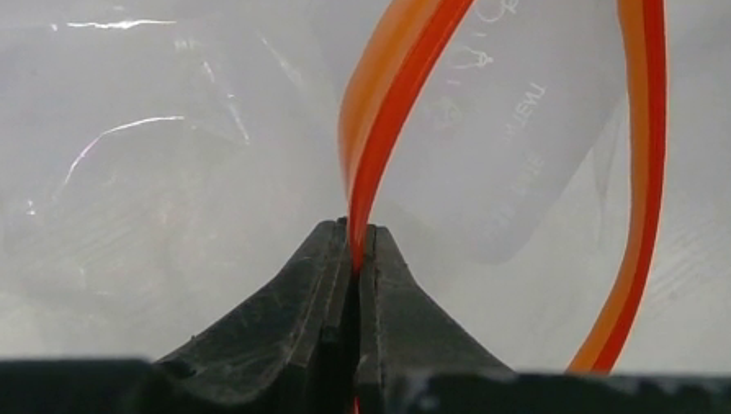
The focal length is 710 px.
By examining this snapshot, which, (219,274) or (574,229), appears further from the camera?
(574,229)

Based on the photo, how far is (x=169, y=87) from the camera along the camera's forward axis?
308 millimetres

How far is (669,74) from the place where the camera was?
36.4 centimetres

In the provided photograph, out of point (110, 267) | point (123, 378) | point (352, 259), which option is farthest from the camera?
point (110, 267)

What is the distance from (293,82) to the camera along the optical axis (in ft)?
1.05

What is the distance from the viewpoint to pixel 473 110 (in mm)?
337

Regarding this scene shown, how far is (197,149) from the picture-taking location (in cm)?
30.8

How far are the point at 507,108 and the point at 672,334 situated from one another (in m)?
0.13

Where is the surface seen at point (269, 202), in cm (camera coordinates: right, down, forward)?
(-4.2, -0.3, 31.1)

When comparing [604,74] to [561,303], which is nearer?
[561,303]

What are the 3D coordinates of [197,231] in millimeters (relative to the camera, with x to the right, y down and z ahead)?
(-71, 10, 305)

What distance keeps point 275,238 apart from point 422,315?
218mm

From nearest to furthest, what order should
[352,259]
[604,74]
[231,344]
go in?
[231,344] < [352,259] < [604,74]

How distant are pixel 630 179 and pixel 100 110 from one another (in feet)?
0.83

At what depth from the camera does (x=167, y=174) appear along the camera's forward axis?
0.30 meters

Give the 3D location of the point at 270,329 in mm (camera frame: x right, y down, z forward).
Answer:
(-12, 15, 91)

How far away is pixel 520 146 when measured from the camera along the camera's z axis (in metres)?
0.34

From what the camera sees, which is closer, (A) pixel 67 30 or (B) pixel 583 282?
(A) pixel 67 30

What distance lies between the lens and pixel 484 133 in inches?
13.27

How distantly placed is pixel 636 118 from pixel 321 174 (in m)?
0.17

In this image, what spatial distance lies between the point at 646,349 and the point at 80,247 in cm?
25.8

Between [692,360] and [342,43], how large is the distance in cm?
22.6

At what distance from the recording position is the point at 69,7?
0.30 metres
